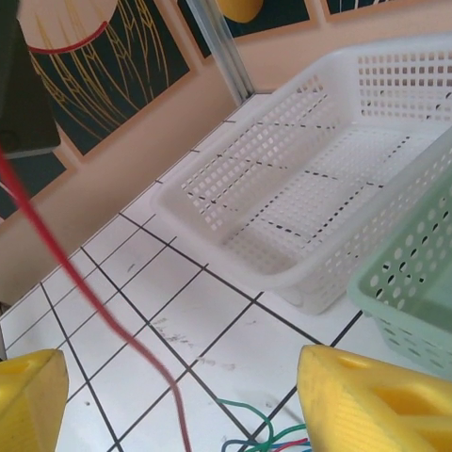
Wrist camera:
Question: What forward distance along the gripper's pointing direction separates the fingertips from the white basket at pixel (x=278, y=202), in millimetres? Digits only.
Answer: 395

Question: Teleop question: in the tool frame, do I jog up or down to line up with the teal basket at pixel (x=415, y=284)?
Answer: down

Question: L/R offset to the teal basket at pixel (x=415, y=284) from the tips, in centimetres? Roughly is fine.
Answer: right: 19

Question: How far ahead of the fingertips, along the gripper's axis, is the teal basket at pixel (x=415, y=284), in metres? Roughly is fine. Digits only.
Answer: 0.18

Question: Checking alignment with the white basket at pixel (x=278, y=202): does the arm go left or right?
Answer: right

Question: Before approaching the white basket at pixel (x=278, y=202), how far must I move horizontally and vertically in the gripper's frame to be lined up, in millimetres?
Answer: right: 136, down: 118

